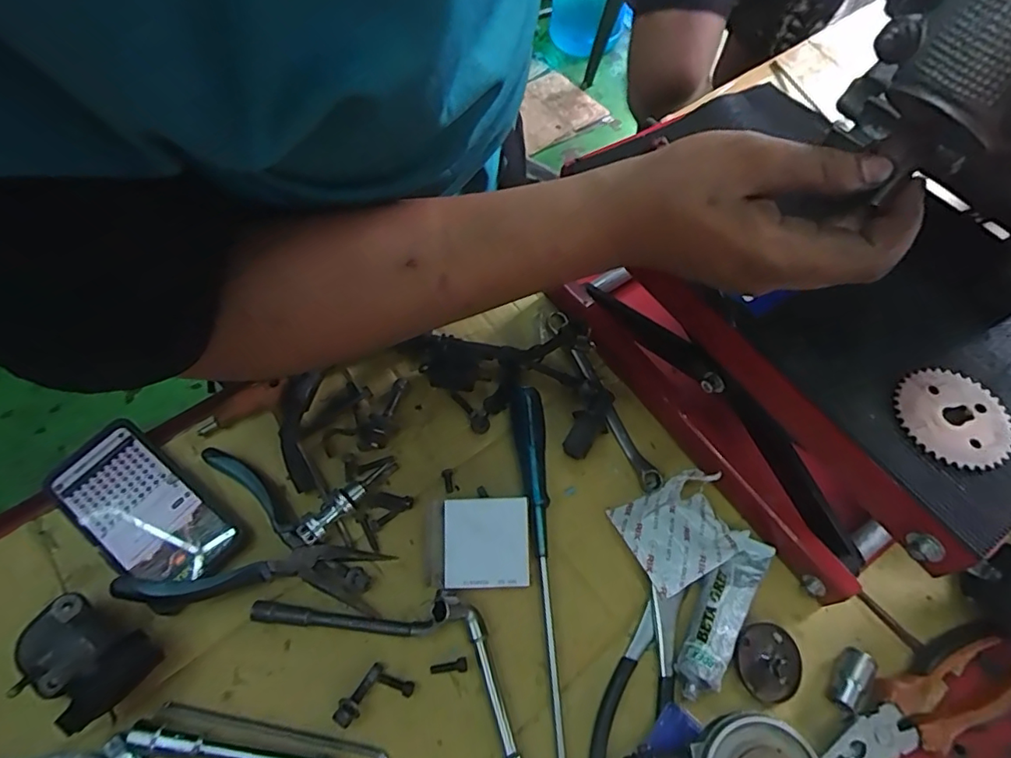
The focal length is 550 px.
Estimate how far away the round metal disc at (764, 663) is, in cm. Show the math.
Opposite edges: (766, 622), (766, 706)
Actual size parallel to the image plane ≈ 6.0 cm
Apparent size = 706 − 622 = 84 px
Depth = focal length × actual size / apparent size = 550 × 6.0 / 84 = 39.3 cm
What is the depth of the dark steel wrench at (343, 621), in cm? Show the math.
Opposite edges: (250, 610), (434, 629)
Actual size parallel to the image plane ≈ 13.7 cm
Apparent size = √((434 − 250)² + (629 − 610)²) = 185 px
Depth = focal length × actual size / apparent size = 550 × 13.7 / 185 = 40.7 cm
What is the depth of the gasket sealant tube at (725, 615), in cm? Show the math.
Opposite edges: (751, 535), (684, 698)
Actual size parallel to the image plane ≈ 12.8 cm
Apparent size = √((751 − 684)² + (698 − 535)²) = 176 px
Depth = focal length × actual size / apparent size = 550 × 12.8 / 176 = 40.0 cm
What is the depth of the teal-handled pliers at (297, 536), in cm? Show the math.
Opposite edges: (112, 581), (371, 583)
Actual size parallel to the image plane ≈ 19.7 cm
Apparent size = √((371 − 112)² + (583 − 581)²) = 259 px
Depth = focal length × actual size / apparent size = 550 × 19.7 / 259 = 41.8 cm
